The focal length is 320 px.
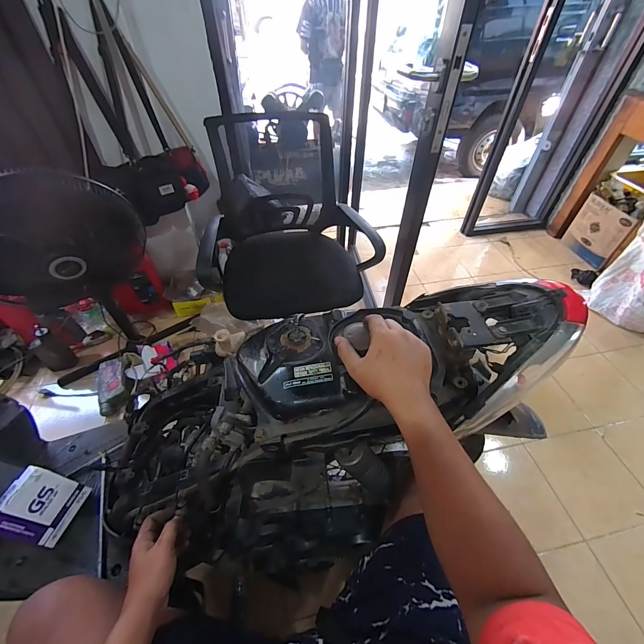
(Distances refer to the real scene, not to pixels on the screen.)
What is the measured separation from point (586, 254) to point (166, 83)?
234.7 cm

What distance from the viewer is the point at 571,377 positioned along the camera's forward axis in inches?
49.87

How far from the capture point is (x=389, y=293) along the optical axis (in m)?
1.208

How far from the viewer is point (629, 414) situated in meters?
1.174

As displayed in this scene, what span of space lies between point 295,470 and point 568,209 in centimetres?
231.0

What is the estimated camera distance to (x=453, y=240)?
199.9cm

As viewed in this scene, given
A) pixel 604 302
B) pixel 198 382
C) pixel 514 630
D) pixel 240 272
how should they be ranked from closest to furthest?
pixel 514 630 < pixel 198 382 < pixel 240 272 < pixel 604 302

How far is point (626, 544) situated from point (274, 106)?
7.738 ft

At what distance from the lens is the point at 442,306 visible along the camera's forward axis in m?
0.497

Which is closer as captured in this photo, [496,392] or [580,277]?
[496,392]

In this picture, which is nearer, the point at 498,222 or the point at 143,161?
the point at 143,161

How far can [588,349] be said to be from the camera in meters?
1.454

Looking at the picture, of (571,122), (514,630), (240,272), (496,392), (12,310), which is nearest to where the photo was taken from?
(514,630)

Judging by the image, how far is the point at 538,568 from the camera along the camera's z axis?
1.078 feet

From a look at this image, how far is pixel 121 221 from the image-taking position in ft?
3.606

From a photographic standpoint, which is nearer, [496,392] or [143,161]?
[496,392]

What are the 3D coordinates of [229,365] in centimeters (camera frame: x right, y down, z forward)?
(-16.7, 7.8, 56.7)

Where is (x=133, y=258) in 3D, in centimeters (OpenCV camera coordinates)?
(-71.9, -24.1, 120.8)

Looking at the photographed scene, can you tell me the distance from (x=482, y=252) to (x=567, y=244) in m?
0.560

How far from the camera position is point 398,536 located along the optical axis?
51.7cm

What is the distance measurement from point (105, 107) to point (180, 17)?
40.5cm

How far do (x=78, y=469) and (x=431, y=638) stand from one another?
915mm

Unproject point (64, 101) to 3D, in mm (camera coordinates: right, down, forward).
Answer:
(-831, -710, 1017)
